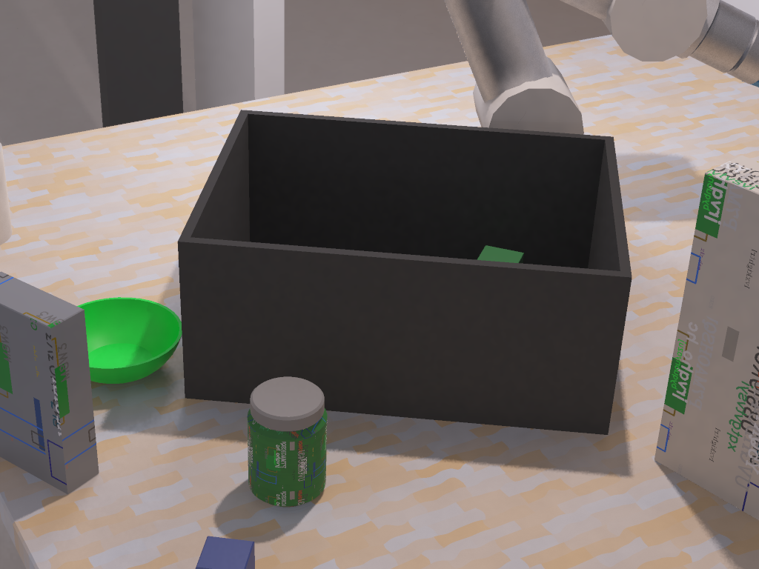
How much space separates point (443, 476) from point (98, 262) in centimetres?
51.6

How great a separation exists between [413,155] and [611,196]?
0.244 m

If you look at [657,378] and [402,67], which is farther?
[402,67]

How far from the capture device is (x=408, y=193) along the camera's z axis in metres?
1.459

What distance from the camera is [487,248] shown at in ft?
4.749

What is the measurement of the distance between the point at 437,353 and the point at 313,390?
146 mm

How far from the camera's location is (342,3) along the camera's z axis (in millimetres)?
4401

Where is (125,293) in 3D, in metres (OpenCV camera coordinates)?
(-0.272, 0.009, 1.429)

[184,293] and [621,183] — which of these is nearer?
[184,293]

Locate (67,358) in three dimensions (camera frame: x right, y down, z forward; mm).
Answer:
(-253, 60, 1082)

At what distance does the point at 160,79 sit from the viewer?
2.612 metres

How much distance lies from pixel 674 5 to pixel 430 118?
491 mm

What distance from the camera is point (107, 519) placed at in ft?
3.655

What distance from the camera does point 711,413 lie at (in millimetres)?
1142

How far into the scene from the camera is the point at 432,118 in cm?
186.2

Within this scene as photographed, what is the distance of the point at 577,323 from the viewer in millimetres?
1183
